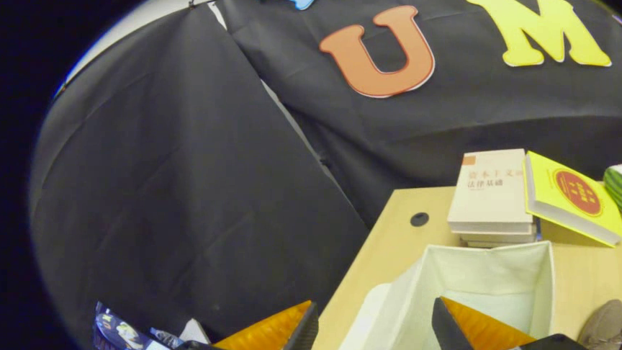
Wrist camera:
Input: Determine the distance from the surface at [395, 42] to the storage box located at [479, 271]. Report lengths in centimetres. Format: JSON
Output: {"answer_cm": 68.3}
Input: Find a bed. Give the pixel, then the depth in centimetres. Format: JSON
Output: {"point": null, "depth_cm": null}
